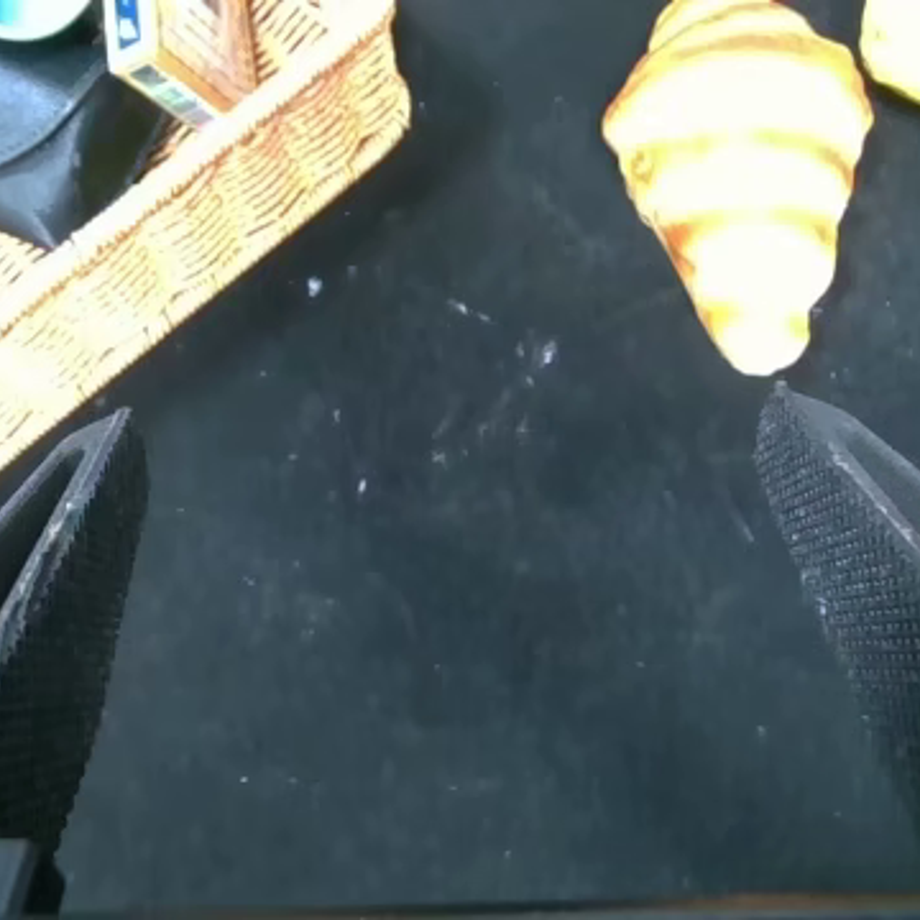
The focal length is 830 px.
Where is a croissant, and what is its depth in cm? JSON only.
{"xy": [739, 116], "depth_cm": 26.0}
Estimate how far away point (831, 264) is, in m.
0.265
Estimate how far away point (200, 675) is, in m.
0.276
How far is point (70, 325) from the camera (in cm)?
27.3
